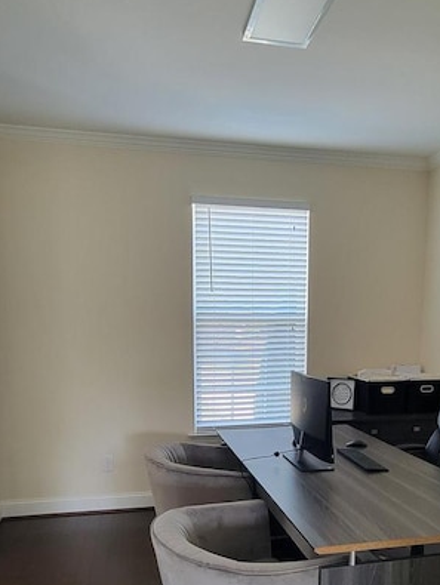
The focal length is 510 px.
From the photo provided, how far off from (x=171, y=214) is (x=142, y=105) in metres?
0.80

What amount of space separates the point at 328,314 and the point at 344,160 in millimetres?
1224

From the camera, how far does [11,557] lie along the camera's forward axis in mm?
3031

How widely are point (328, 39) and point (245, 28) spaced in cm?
40

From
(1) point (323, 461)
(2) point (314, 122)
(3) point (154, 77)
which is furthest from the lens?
(2) point (314, 122)

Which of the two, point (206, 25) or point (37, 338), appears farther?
point (37, 338)

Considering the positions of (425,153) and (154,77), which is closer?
(154,77)

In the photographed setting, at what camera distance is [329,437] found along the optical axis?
85.9 inches

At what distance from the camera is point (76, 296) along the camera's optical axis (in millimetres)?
3954

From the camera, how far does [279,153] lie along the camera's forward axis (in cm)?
428

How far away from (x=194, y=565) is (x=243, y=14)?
7.49 ft

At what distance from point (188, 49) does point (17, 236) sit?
1864 mm

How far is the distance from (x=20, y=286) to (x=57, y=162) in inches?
36.5

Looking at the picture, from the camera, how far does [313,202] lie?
14.2ft

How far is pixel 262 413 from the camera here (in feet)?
13.7

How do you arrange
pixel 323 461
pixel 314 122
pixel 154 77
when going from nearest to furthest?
pixel 323 461, pixel 154 77, pixel 314 122

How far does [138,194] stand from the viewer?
4.10m

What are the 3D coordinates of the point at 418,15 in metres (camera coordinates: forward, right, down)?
(2.51, 0.88, -1.16)

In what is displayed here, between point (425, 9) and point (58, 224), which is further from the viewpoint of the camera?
point (58, 224)

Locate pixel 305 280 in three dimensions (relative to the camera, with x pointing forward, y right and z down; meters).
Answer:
(4.28, 0.71, -0.05)

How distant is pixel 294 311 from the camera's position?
4.25 m

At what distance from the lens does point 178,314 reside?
13.3 ft

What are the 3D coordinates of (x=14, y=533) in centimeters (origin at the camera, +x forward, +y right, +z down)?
(341, -144, 171)
